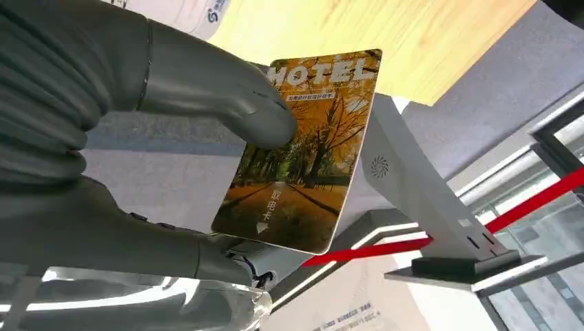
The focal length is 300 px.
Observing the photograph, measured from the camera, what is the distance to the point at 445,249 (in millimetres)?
1021

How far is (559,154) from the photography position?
9.294 ft

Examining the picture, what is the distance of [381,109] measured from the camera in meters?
1.390

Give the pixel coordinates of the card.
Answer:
(303, 148)
